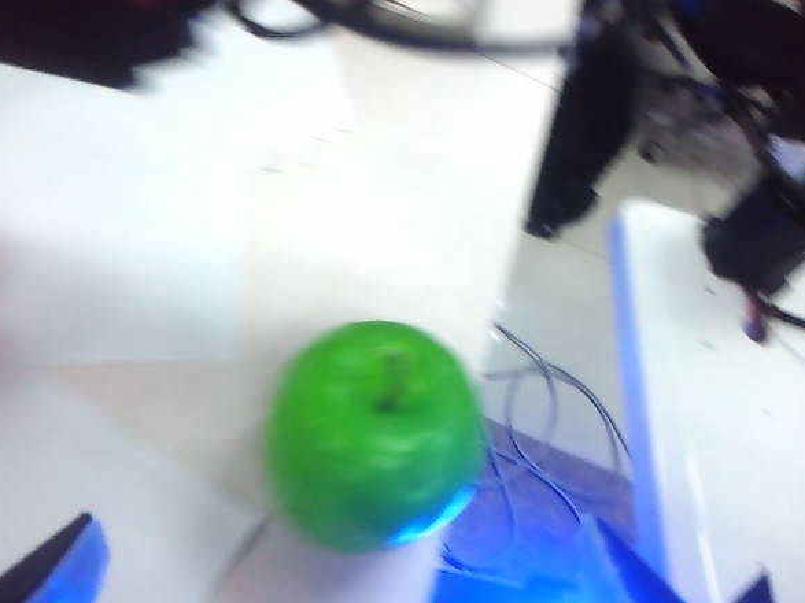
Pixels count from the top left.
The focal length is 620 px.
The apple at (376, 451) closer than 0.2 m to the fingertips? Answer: yes
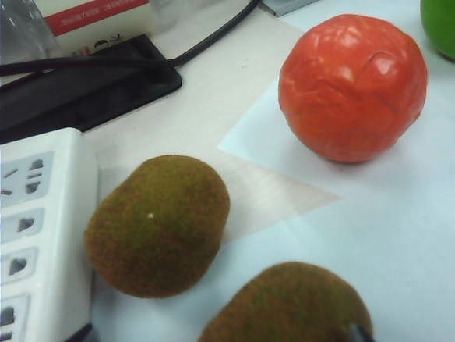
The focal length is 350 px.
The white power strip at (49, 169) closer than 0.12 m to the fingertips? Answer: no
